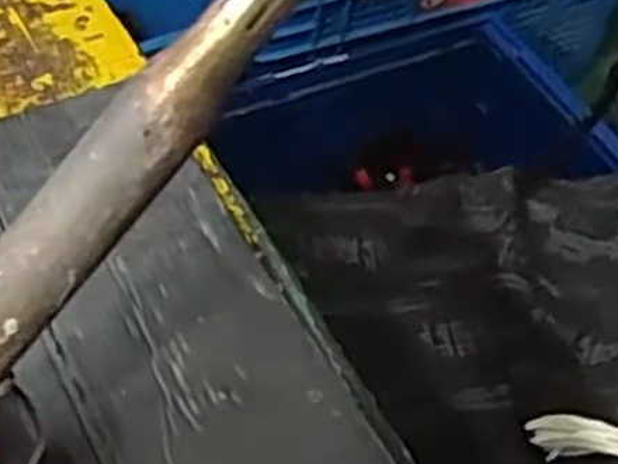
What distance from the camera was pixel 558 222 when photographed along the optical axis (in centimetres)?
47.6

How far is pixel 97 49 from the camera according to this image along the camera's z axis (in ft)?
1.154

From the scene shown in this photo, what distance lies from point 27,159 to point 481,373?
0.760 feet

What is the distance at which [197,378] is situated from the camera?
0.875 ft

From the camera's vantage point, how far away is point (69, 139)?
318mm

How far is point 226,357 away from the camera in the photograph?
27.3 centimetres

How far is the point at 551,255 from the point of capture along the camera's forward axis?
46.3 centimetres

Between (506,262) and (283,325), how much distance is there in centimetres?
19.4

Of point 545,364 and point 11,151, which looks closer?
point 11,151

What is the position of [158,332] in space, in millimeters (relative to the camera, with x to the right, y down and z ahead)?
(-43, 28, 275)

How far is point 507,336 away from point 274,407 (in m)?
0.184

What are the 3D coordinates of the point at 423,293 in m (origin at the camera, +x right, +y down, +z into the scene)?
(0.051, 0.028, 0.463)

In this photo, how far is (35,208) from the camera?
0.202m

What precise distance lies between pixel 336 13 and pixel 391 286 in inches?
27.99

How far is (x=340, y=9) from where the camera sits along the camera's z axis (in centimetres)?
112.1

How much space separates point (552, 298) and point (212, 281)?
0.196 metres

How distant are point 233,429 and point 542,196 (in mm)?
282

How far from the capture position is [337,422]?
25.9 cm

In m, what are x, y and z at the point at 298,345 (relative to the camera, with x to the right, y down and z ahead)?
(-0.003, 0.032, 0.278)
